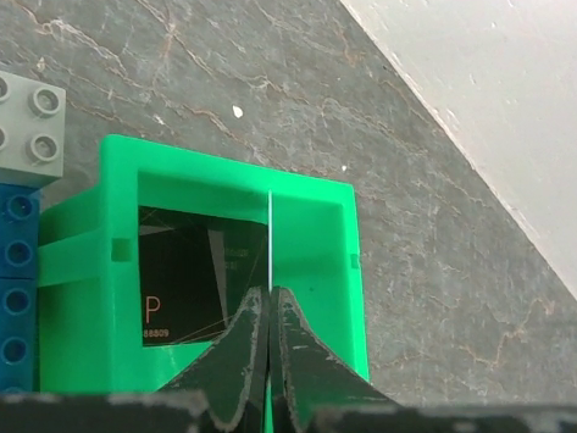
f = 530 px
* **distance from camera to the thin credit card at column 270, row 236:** 25 cm
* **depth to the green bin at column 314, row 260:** 24 cm
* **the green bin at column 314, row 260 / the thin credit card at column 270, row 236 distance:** 3 cm
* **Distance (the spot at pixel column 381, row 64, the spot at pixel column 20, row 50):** 29 cm
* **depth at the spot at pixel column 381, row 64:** 43 cm
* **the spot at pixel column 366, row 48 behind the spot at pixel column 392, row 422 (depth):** 39 cm
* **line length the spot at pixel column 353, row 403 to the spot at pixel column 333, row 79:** 33 cm
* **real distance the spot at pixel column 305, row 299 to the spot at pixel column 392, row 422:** 21 cm
